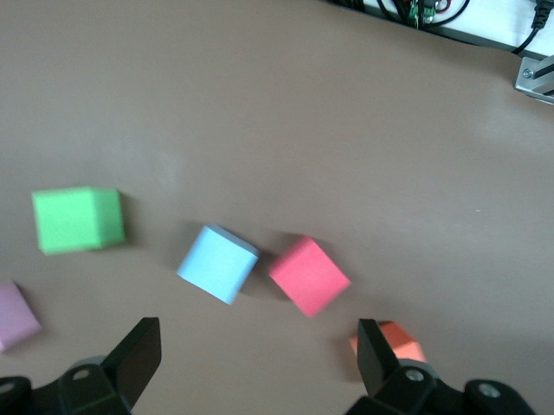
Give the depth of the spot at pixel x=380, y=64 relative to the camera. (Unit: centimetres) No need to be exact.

41 cm

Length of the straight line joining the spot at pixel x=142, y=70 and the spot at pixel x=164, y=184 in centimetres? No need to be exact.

14 cm

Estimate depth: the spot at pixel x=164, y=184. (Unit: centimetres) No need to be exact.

41 cm

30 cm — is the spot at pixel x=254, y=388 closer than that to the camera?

Nope

